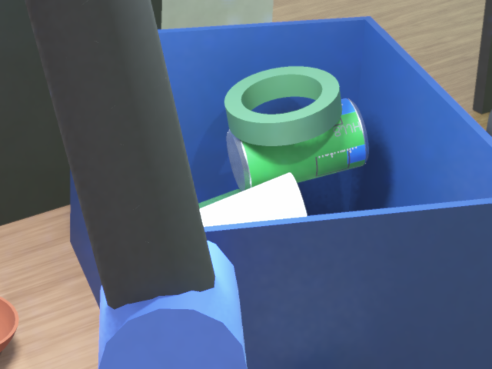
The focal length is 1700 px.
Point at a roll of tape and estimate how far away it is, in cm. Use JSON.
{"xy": [287, 123], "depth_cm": 152.8}
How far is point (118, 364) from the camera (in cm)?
113.5
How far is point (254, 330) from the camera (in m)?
1.309
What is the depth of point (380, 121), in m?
1.654
